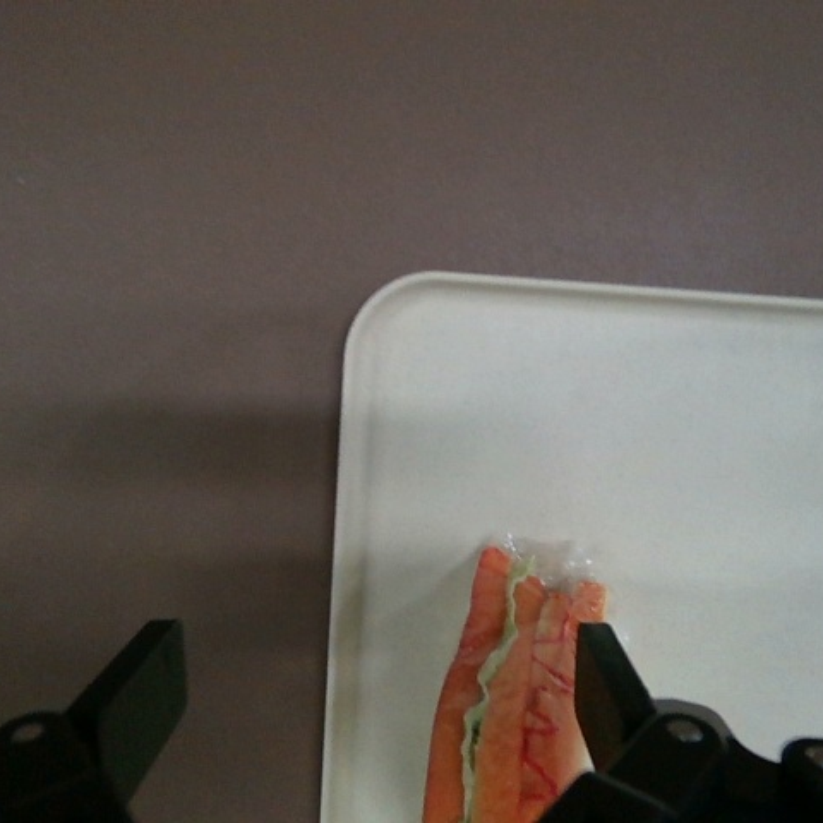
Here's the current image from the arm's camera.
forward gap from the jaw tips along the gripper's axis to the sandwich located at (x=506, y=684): 4.0 centimeters
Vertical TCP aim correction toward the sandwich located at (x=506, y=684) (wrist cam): down
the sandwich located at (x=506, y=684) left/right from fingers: right 3.5 centimeters
